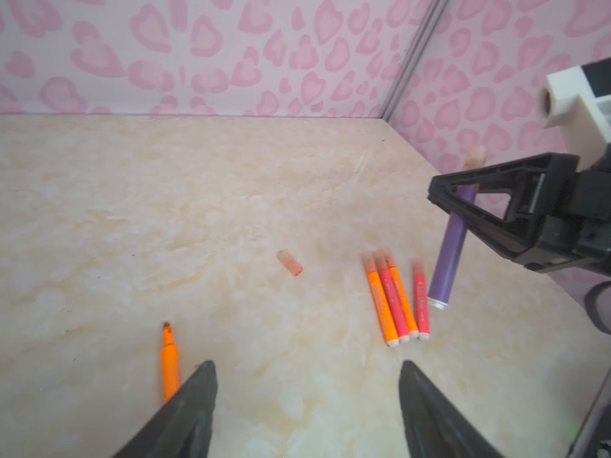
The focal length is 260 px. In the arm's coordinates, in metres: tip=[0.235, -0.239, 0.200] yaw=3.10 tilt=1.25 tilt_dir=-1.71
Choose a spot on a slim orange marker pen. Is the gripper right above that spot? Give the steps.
Slim orange marker pen: at (385, 252)
Spot straight below the gripper: (241, 446)
Error right in the picture ≈ 0.199 m
Error up in the picture ≈ 0.243 m
Picture right, in the arm's axes = (cos(yaw), sin(yaw)) = (cos(3.10), sin(3.10)) = (-0.999, 0.042)
Picture up, in the arm's axes = (-sin(yaw), cos(yaw)) = (-0.042, -0.999)
Move = error right × picture right + error up × picture up = 0.199 × (-0.999, 0.042) + 0.243 × (-0.042, -0.999) = (-0.209, -0.234) m
Target = tip + move = (0.235, -0.239) + (-0.209, -0.234) = (0.026, -0.473) m
Length of the move = √((-0.209)² + (-0.234)²) = 0.314 m
Lined up (within 0.02 m)? 0.314 ≥ 0.02, so no
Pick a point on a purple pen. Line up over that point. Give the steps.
Purple pen: at (443, 275)
Spot straight below the gripper: (241, 446)
Error right in the picture ≈ 0.131 m
Error up in the picture ≈ 0.091 m
Picture right, in the arm's axes = (cos(yaw), sin(yaw)) = (cos(3.10), sin(3.10)) = (-0.999, 0.042)
Picture up, in the arm's axes = (-sin(yaw), cos(yaw)) = (-0.042, -0.999)
Move = error right × picture right + error up × picture up = 0.131 × (-0.999, 0.042) + 0.091 × (-0.042, -0.999) = (-0.135, -0.085) m
Target = tip + move = (0.235, -0.239) + (-0.135, -0.085) = (0.100, -0.324) m
Length of the move = √((-0.135)² + (-0.085)²) = 0.160 m
Lined up before moving (within 0.02 m)? 0.160 ≥ 0.02, so no
